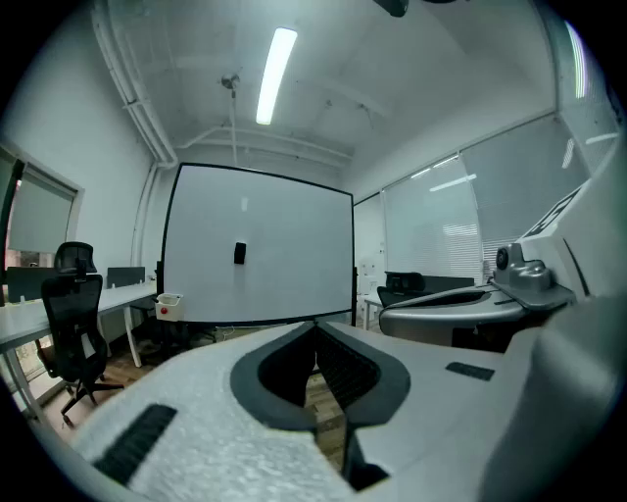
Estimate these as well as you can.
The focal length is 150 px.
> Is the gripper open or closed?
Partly open
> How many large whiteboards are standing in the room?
There is one large whiteboard.
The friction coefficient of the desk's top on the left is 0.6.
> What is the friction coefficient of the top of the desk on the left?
0.6
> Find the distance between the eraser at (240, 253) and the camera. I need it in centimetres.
71.8
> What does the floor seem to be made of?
Wood or wood-look planks
